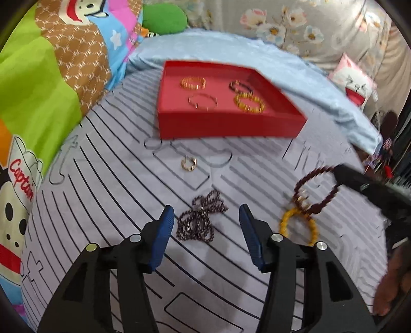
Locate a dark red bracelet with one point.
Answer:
(317, 189)

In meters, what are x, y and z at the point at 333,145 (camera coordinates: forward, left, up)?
(0.280, -0.300, 0.049)

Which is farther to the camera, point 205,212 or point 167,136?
point 167,136

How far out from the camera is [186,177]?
0.18m

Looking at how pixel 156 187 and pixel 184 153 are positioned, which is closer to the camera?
pixel 156 187

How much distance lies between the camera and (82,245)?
0.375 ft

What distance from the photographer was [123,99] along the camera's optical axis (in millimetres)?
266

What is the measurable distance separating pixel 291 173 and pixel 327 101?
17.85 inches

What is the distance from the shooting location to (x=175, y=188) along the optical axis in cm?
17.4

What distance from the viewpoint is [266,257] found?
0.212ft

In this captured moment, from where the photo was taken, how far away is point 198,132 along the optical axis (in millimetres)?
213

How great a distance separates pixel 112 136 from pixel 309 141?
354 mm

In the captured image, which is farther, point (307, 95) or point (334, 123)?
point (307, 95)

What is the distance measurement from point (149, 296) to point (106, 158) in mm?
174

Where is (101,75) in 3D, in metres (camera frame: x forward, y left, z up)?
(0.256, 0.236, 0.209)

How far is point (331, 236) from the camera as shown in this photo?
0.506 feet

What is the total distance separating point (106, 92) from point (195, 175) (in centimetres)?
31.2

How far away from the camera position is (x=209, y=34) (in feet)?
2.51
